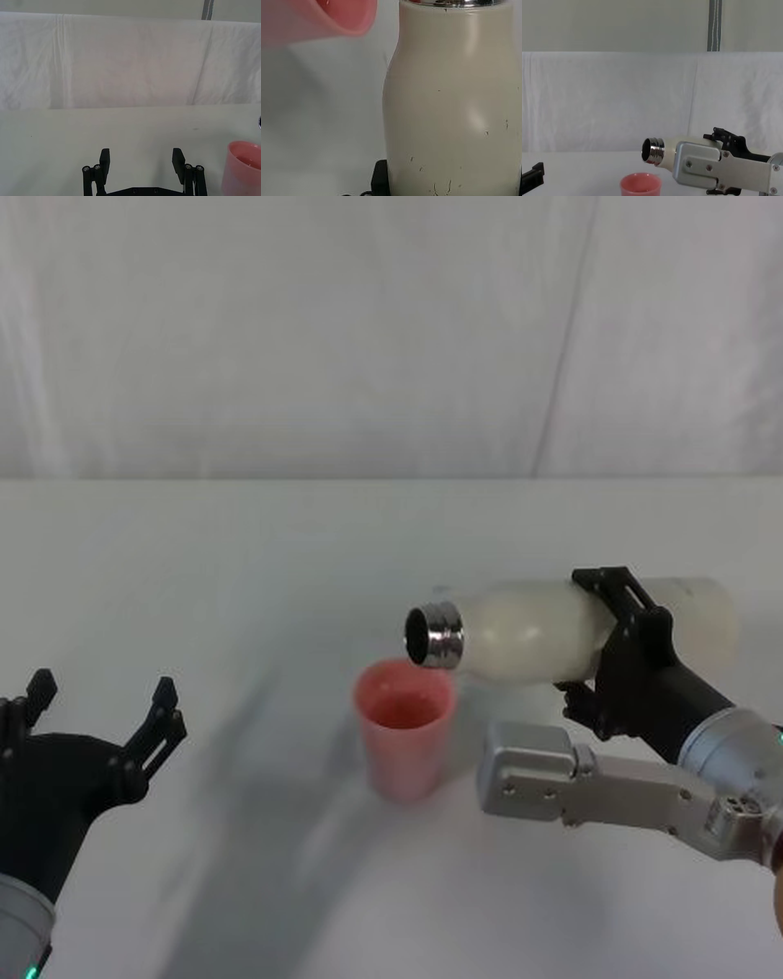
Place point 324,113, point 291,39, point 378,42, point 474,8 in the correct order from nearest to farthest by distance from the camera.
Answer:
point 474,8 < point 291,39 < point 324,113 < point 378,42

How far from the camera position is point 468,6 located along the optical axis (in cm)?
11.3

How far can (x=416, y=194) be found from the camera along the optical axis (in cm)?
14.8

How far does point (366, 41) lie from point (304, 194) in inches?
6.41

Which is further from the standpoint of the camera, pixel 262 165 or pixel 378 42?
pixel 378 42

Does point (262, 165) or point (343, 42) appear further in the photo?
point (343, 42)

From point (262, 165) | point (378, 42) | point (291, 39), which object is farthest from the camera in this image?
point (378, 42)

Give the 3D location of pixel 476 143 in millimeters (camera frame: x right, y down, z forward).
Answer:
(35, 19, 129)

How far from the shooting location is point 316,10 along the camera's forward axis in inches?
5.21

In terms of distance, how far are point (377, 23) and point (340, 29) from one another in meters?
0.22

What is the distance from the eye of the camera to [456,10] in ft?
0.37

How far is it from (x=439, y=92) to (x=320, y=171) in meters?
0.15

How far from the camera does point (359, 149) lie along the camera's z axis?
293mm

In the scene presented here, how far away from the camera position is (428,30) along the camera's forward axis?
0.393 ft

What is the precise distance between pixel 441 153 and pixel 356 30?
71mm

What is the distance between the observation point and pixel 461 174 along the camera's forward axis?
136 millimetres

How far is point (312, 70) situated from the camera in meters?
0.25

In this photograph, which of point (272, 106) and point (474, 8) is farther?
point (272, 106)

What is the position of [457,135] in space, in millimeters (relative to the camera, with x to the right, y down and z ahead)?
(26, 15, 128)

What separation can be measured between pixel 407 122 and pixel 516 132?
1.91 inches

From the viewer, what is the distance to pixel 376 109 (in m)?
0.33

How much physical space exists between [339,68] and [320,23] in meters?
0.15

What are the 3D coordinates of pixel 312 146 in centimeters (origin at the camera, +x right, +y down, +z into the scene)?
(-5.5, 3.4, 24.1)
